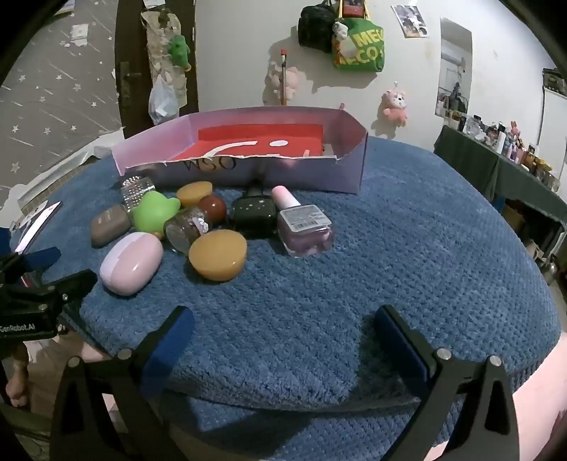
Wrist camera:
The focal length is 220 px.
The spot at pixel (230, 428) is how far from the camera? 2.7 inches.
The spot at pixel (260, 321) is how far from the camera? 4.4 inches.
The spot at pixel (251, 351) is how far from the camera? 3.8 inches.
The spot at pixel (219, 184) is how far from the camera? 8.9 inches.
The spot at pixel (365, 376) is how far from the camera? 3.4 inches.
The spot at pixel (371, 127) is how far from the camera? 49.6 inches.
